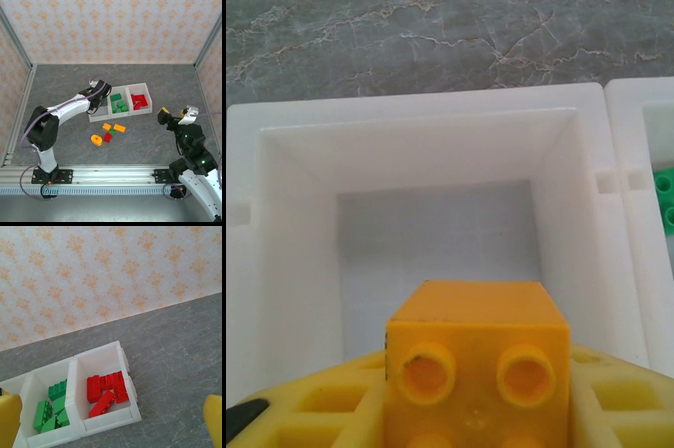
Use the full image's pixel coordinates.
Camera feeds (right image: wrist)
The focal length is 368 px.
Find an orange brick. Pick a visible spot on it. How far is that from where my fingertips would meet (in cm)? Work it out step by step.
Where the fingertips would meet: pixel (481, 360), depth ~ 9.4 cm
Orange brick: pixel (476, 340), depth ~ 6.1 cm
Forward = object depth - fingertip depth = 6.1 - 9.4 = -3.3 cm
Right of the fingertips ~ -0.1 cm
Down from the fingertips ~ -1.5 cm
Straight-line distance = sqrt(forward**2 + right**2 + down**2) = sqrt((-3.3)**2 + (-0.1)**2 + (-1.5)**2) = 3.6 cm
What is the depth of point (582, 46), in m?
0.21
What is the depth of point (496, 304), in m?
0.07
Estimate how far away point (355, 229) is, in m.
0.18
